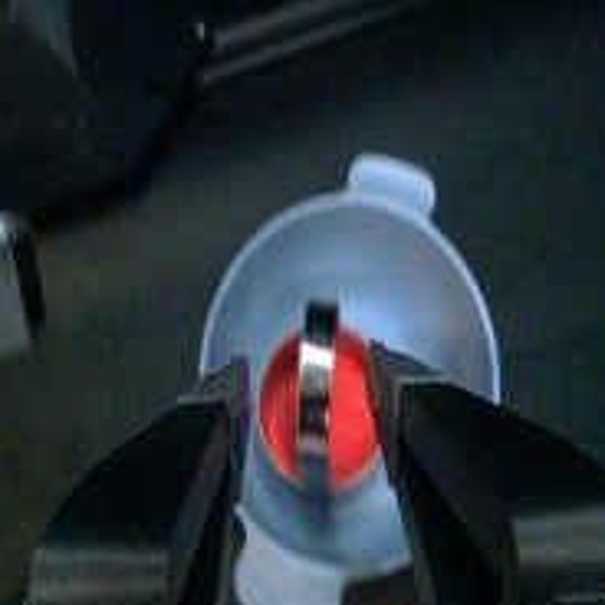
From this vantage point, how far off is the point at (x=192, y=120)?
332 millimetres
Find the depth of the point at (x=156, y=596).
70 millimetres
Find the distance between the point at (x=70, y=452) and the camera.
258 millimetres
